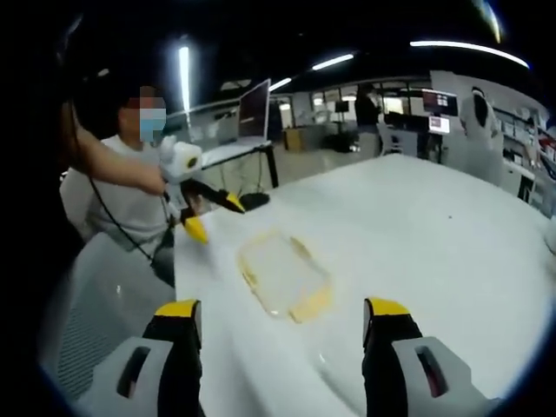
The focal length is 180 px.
Input: Report the depth difference of the point at 402,269 with respect to the point at 295,361.
Output: 8 cm
Input: Find the distance between the point at 402,269 and the point at 319,69.
Output: 536 cm
Input: How far would I have to move to get from the point at 155,188 to the point at 315,235 in a straight line?
Output: 33 cm
Input: how far between the point at 280,224 and the point at 202,304
Output: 24 cm
Input: Give me the depth of the point at 280,224.
Output: 42 cm
Input: Quick one: depth of the point at 315,235?
Output: 36 cm
Input: How far into the scene is the point at 155,188, counting from the camera?
Output: 29 cm
Input: Is the point at 319,69 further away from the camera than the point at 202,304? Yes or no?
Output: yes
